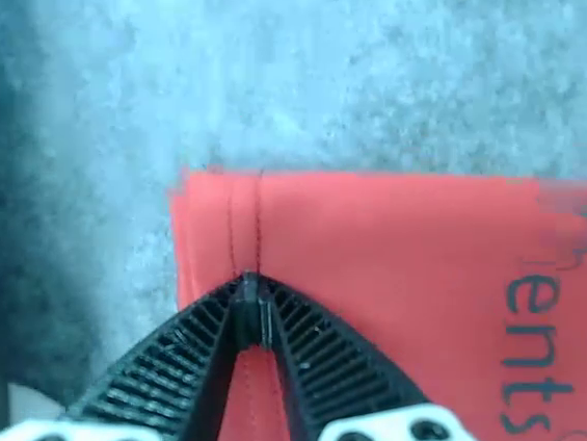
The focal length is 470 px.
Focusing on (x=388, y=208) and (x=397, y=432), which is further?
(x=388, y=208)

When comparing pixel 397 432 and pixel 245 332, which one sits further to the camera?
pixel 245 332

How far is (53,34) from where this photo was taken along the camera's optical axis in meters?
0.112

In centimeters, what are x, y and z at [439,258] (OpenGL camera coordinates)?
(3.5, -0.9, -11.5)

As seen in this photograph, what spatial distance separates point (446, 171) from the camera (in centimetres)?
11.5

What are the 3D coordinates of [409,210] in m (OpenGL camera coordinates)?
(0.028, 0.002, -0.114)

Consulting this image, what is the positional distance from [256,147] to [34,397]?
0.282ft

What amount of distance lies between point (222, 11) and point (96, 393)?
0.086m

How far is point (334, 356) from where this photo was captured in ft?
0.304

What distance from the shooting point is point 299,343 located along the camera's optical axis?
3.79 inches

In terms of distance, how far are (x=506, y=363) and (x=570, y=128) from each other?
0.059 meters

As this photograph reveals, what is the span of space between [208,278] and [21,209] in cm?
5.1

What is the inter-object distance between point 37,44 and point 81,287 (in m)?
0.061

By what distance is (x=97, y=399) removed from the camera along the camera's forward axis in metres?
0.081

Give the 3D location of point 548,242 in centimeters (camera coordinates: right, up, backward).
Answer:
(6.0, -0.5, -11.4)

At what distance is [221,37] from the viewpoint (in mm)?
111

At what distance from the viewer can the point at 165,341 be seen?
0.097m

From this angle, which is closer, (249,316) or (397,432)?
(397,432)

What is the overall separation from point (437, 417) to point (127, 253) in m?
0.082

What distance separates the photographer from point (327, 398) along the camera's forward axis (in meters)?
0.083

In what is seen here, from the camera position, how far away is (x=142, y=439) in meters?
0.071
